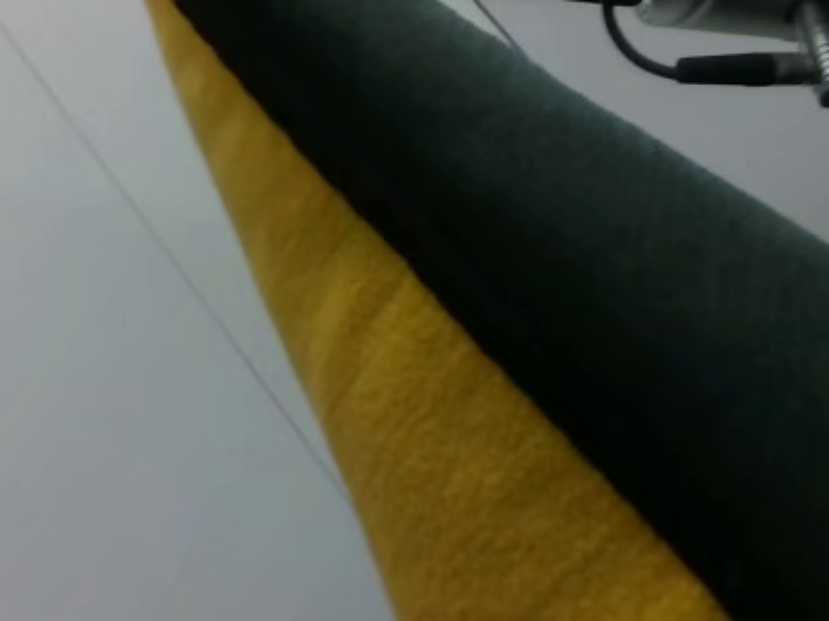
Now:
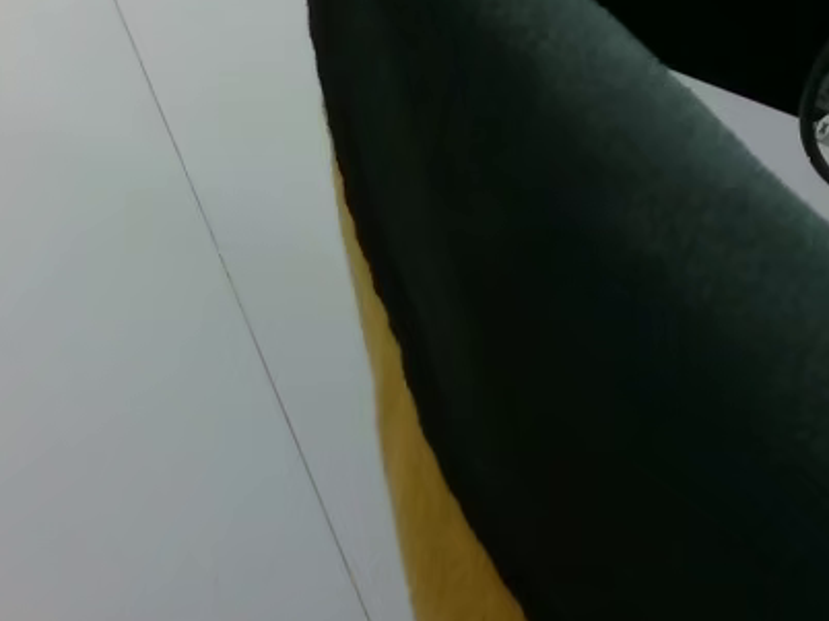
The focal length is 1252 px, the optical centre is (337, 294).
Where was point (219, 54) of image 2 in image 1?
[132, 71]
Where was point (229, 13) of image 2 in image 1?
[132, 28]
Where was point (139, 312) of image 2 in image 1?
[117, 338]
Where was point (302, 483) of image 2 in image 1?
[312, 457]
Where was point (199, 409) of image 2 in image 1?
[197, 414]
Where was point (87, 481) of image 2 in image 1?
[108, 510]
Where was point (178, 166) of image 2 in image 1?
[119, 189]
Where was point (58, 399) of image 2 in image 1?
[61, 440]
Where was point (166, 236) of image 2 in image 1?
[124, 259]
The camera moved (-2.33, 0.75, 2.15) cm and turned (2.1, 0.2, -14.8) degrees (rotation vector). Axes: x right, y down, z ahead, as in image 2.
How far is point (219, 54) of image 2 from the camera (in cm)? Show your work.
Same point in image 1: (132, 71)
Lens distortion: small
With the camera's turn undone = (132, 71) rotated by (-2.1, -0.2, 14.8) degrees = (186, 72)
Disparity in x = 186 − 219 = -33 px
Pixels from centre = 186 − 337 = -151 px
Depth = (focal length × move right − pixels from centre × move ahead) ÷ disparity = (1252 × (-2.33) − (-151) × 2.15) ÷ (-33) = (-2917.16 − (-324.65)) ÷ (-33) = -2592.51 ÷ (-33) = 78.6 cm
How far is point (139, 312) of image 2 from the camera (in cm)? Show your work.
Same point in image 1: (117, 338)
Lens distortion: small
With the camera's turn undone = (117, 338) rotated by (-2.1, -0.2, 14.8) degrees = (102, 325)
Disparity in x = 102 − 139 = -37 px
Pixels from centre = 102 − 337 = -235 px
Depth = (focal length × move right − pixels from centre × move ahead) ÷ disparity = (1252 × (-2.33) − (-235) × 2.15) ÷ (-37) = (-2917.16 − (-505.25)) ÷ (-37) = -2411.91 ÷ (-37) = 65.2 cm
